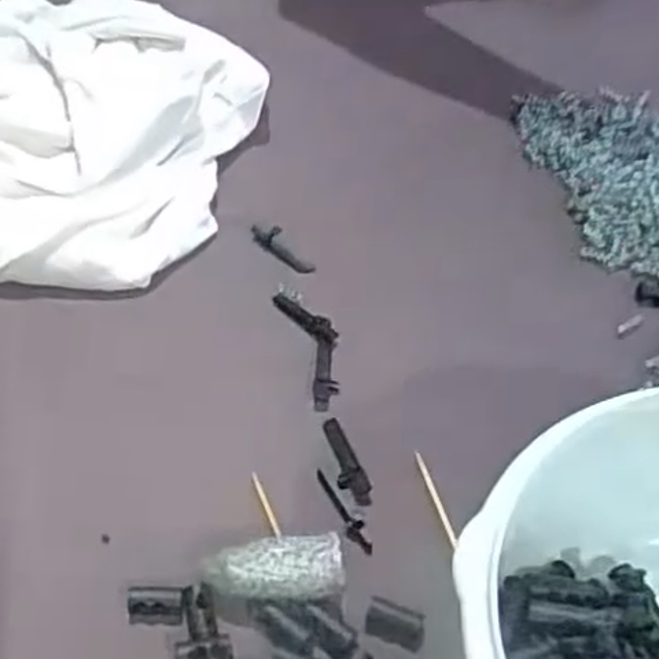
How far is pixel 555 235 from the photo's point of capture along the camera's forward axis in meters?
0.443

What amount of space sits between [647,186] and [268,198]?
171 mm

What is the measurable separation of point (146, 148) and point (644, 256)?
8.95 inches

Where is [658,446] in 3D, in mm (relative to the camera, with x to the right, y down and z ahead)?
(100, 36, 304)

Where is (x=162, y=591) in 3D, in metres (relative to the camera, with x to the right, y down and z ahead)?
(-0.056, 0.087, 0.311)

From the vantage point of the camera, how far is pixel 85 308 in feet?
1.322

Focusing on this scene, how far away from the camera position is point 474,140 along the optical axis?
0.493 m

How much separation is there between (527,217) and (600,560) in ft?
0.570

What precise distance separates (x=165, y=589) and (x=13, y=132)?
0.235 m

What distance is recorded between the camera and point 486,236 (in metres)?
0.440

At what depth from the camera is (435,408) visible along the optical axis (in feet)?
1.232

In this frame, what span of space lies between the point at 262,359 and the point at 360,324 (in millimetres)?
48

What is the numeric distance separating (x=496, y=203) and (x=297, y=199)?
93 millimetres

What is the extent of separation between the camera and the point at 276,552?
1.018ft

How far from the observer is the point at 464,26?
0.576 meters

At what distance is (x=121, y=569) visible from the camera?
12.58 inches

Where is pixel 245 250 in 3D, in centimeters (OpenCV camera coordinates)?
(-3.9, -3.6, 42.9)

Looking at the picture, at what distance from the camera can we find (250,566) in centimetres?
30.7
